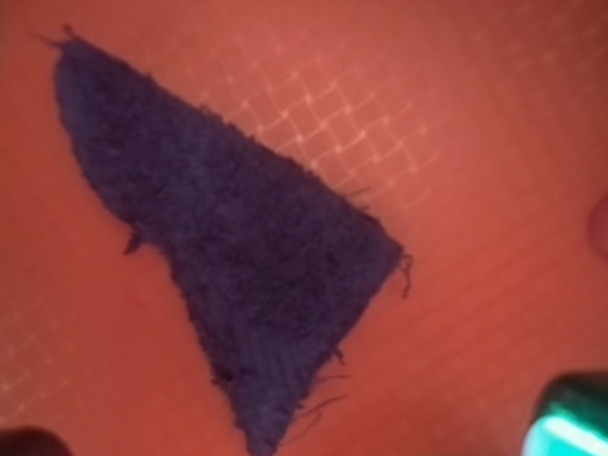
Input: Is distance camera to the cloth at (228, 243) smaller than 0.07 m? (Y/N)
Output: N
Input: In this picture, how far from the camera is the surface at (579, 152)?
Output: 0.179 m
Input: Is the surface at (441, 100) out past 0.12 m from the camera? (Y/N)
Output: Y
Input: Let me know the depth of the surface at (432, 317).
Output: 0.179 m
